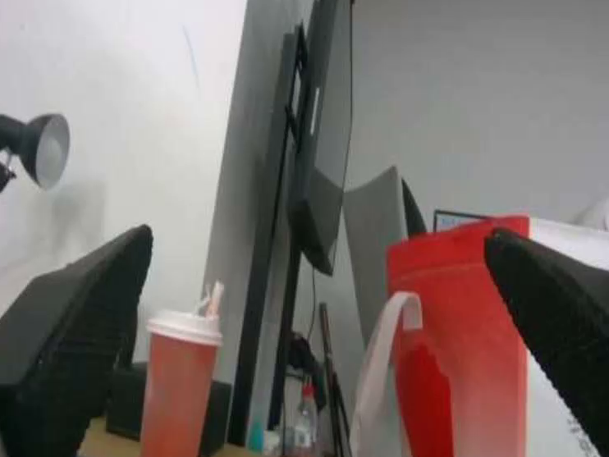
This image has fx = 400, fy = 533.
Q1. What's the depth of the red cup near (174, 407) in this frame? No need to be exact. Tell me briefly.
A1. About 0.4m.

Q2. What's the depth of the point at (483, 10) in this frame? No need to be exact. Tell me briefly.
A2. About 2.9m.

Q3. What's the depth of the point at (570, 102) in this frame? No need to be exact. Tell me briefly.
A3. About 2.7m.

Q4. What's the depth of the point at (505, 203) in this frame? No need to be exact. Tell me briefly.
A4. About 2.7m.

